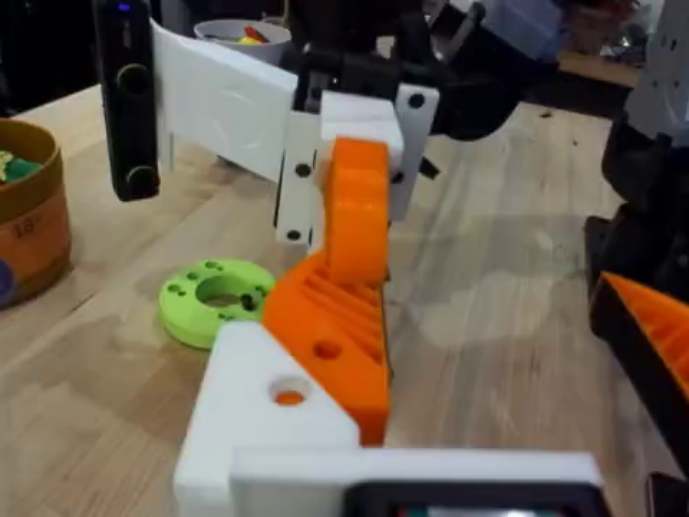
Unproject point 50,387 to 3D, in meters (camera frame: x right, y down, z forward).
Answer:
(-0.187, 0.082, 0.336)

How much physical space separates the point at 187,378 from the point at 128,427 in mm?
47

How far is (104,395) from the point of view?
33.5 centimetres

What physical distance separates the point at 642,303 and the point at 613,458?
0.650ft

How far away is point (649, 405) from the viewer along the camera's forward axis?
0.581ft

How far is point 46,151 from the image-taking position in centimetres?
41.9

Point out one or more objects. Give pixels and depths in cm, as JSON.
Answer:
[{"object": "white holder", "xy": [272, 417], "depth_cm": 13.9}]

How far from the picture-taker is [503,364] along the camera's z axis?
1.276ft

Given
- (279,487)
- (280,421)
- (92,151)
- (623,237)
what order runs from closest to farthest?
(279,487), (280,421), (623,237), (92,151)

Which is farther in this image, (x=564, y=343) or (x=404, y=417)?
(x=564, y=343)

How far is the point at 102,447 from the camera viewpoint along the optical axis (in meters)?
0.305

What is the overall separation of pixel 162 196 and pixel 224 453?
1.478 feet

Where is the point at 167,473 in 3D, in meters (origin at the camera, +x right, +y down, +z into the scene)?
(-0.100, 0.121, 0.295)

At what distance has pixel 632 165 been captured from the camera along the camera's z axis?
40.8 cm

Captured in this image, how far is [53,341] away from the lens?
368 millimetres

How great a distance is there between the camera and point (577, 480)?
11.1 centimetres

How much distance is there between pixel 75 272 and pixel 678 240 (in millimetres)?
490

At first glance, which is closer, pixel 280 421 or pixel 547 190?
pixel 280 421
